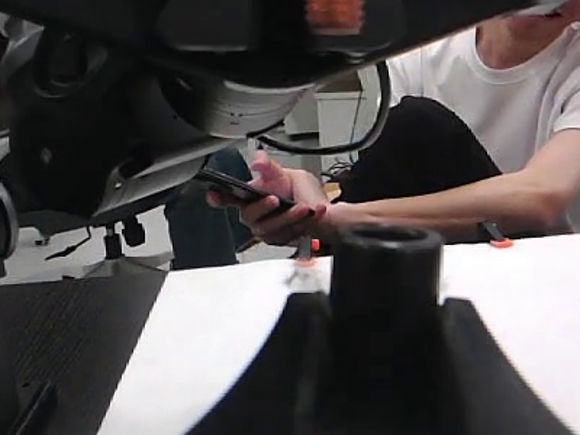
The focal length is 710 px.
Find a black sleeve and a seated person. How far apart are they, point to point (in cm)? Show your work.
Black sleeve: at (377, 332), depth ≈ 10.1 cm
Seated person: at (522, 119), depth ≈ 95.6 cm
Gap in the image plane ≈ 21.2 cm
Depth gap = 95.6 − 10.1 = 85.5 cm
Distance = √(gap in the image plane² + depth gap²) = √(21.2² + 85.5²) = 88.1 cm
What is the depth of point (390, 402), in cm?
10.1
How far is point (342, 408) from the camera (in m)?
0.100
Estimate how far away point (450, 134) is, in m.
0.898
